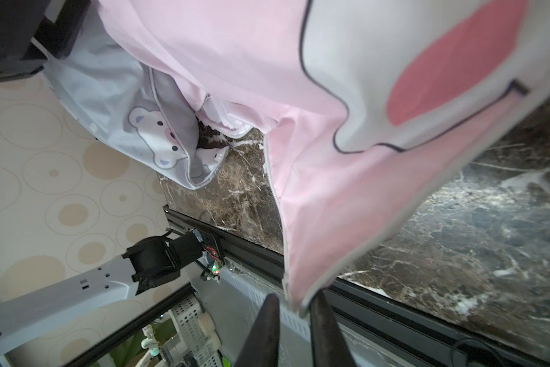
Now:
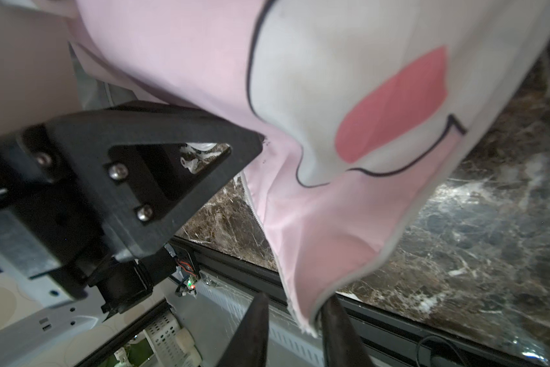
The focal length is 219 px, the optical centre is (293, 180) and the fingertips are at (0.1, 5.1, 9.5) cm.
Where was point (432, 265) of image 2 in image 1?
[474, 263]
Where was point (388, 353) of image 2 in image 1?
[417, 354]
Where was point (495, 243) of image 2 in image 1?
out of view
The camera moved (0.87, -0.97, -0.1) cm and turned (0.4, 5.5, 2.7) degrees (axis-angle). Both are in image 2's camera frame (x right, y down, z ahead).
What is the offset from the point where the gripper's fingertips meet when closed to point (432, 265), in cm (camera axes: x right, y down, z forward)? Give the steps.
Same point in image 1: (474, 263)
Lens distortion: small
Corrected for the turn = (474, 263) rotated by (-0.4, -5.5, -2.7) degrees = (445, 251)
Shift in y = 251 - 265 = -14 px
Pixels from centre = 251 - 180 = 71 px
Depth = (focal length · move down - pixels from centre · move ahead) / shift = (219 · (-0.97) - 71 · (-0.1)) / (-14) = (-212.43 - (-7.1)) / (-14) = -205.33 / (-14) = 14.7 cm
Right of the camera ≈ 9.4 cm
Down from the camera ≈ 5.3 cm
Offset = (right, down, depth) - fingertips = (9.4, 5.3, 14.7) - (0.1, 5.1, 9.5) = (9.3, 0.2, 5.2) cm
Would the fingertips close on that exact spot? no
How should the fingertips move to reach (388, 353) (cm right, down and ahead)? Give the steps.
Same point in image 1: (417, 354)
Lens distortion: small, but non-square pixels can throw off triangulation
Estimated depth ≈ 20.4 cm
Right of the camera ≈ 8.9 cm
Down from the camera ≈ 15.1 cm
Offset = (right, down, depth) - fingertips = (8.9, 15.1, 20.4) - (0.1, 5.1, 9.5) = (8.8, 10.0, 10.9) cm
Would the fingertips close on that exact spot? no
